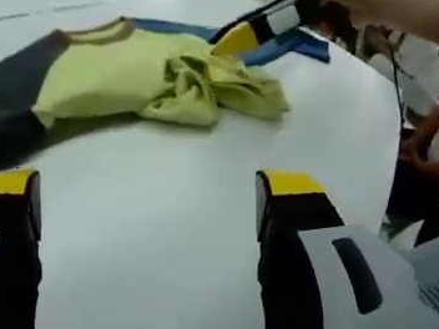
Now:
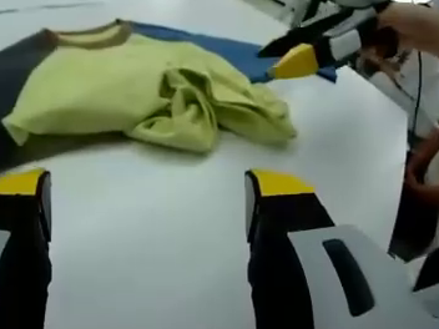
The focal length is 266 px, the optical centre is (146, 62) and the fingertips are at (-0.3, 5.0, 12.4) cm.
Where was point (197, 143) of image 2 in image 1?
[200, 119]
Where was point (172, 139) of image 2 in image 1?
[178, 116]
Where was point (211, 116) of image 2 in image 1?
[210, 95]
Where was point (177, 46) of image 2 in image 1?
[177, 37]
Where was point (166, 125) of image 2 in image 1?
[172, 104]
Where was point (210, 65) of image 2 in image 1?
[208, 52]
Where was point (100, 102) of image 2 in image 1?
[113, 88]
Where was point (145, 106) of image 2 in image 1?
[153, 89]
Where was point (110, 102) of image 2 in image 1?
[122, 88]
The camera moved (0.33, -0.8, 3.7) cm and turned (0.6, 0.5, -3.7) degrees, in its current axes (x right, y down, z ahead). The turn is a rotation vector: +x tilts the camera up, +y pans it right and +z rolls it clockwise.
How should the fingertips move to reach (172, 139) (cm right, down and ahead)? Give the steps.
Match in image 1: (178, 116)
Lens distortion: too large to triangulate
Depth ≈ 21.3 cm
Right of the camera ≈ 2.2 cm
Down from the camera ≈ 6.4 cm
Offset = (right, down, depth) - fingertips = (2.2, 6.4, 21.3) - (-0.3, 5.0, 12.4) = (2.5, 1.4, 8.9) cm
Between the fingers? no
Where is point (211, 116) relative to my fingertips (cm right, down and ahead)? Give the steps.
Match in image 1: (210, 95)
Lens distortion: too large to triangulate
Depth ≈ 23.8 cm
Right of the camera ≈ 6.0 cm
Down from the camera ≈ 5.0 cm
Offset = (right, down, depth) - fingertips = (6.0, 5.0, 23.8) - (-0.3, 5.0, 12.4) = (6.3, 0.0, 11.4) cm
Between the fingers? no
